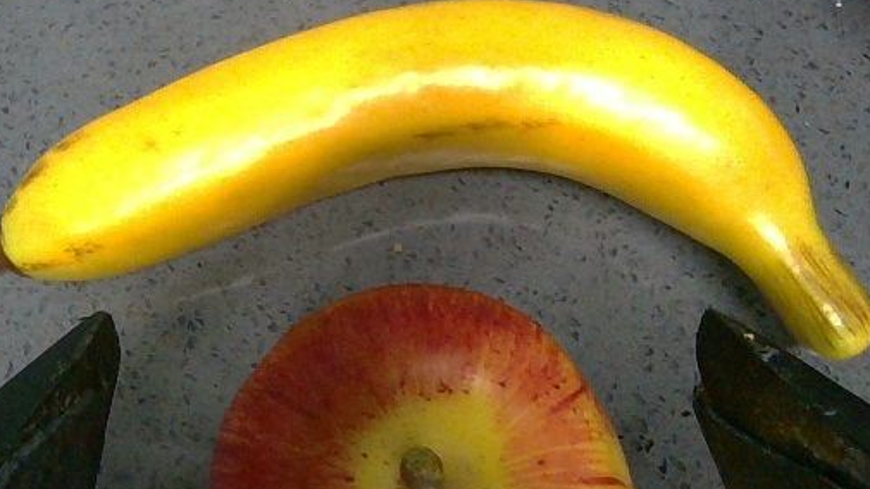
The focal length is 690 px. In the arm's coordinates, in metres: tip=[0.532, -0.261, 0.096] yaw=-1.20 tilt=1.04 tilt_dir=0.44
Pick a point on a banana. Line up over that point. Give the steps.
Banana: at (584, 95)
Going straight down, the gripper lands at: (393, 325)
Gap right in the image ≈ 0.042 m
Gap up in the image ≈ 0.058 m
Image right, in the arm's axes = (cos(yaw), sin(yaw)) = (cos(-1.20), sin(-1.20)) = (0.362, -0.932)
Image up, in the arm's axes = (-sin(yaw), cos(yaw)) = (0.932, 0.362)
Move = gap right × image right + gap up × image up = 0.042 × (0.362, -0.932) + 0.058 × (0.932, 0.362) = (0.069, -0.018) m
Goal = tip + move = (0.532, -0.261) + (0.069, -0.018) = (0.601, -0.279) m
Distance to move = √(0.069² + (-0.018)²) = 0.071 m
Lined up to begin with (within 0.02 m)? 0.071 ≥ 0.02, so no
